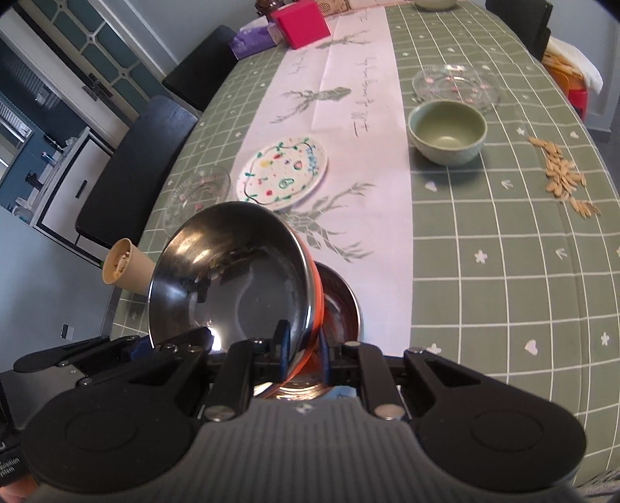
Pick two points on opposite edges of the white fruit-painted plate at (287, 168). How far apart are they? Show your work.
True size ≈ 14.6 cm
Edges: (236, 196), (326, 152)
Size in the image = √((326 − 236)² + (196 − 152)²) = 100 px
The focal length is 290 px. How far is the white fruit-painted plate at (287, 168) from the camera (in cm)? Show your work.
Distance = focal length × true size ÷ size in the image = 290 × 14.6 ÷ 100 = 42.3 cm
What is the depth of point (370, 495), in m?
0.034
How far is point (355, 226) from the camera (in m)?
0.327
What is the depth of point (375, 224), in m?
0.319
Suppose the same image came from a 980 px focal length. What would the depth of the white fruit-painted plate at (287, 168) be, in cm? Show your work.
Distance = focal length × true size ÷ size in the image = 980 × 14.6 ÷ 100 = 143.1 cm
